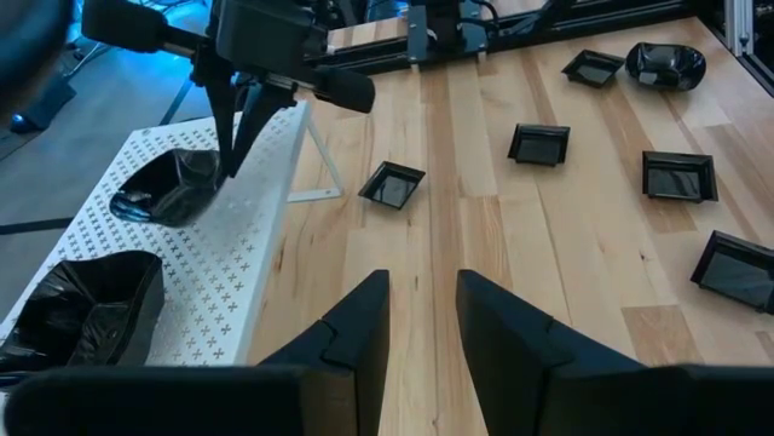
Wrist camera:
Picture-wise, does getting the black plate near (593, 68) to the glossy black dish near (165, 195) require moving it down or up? Down
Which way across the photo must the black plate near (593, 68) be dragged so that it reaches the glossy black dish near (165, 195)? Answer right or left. Left
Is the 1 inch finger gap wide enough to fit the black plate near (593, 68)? No
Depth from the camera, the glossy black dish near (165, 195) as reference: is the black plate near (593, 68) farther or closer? Farther
